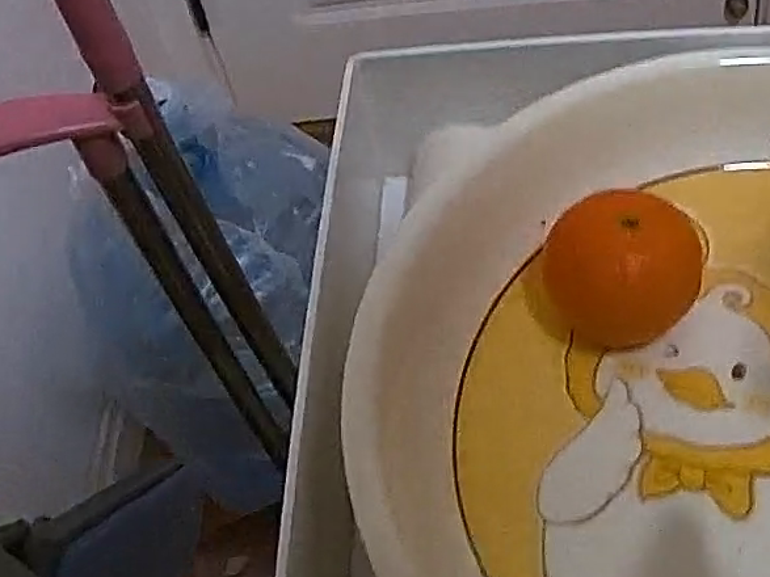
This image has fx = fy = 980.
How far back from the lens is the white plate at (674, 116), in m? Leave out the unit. 0.252
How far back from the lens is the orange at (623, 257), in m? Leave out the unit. 0.210
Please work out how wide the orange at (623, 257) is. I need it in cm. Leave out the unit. 3.7
